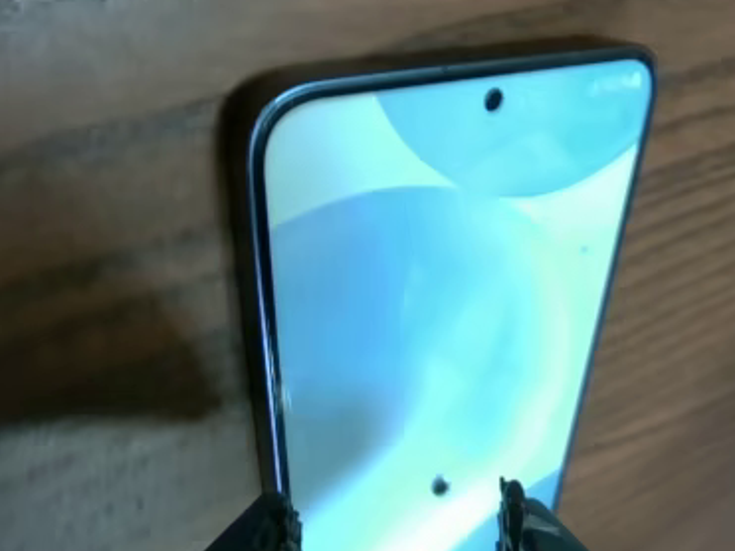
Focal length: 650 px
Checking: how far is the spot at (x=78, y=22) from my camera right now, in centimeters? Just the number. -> 7.1
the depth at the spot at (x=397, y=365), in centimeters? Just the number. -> 10.8
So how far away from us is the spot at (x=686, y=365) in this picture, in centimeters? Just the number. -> 19.1
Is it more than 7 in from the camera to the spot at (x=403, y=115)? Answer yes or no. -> no
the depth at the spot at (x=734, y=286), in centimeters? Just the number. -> 18.4
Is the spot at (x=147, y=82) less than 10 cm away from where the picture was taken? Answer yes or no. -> yes
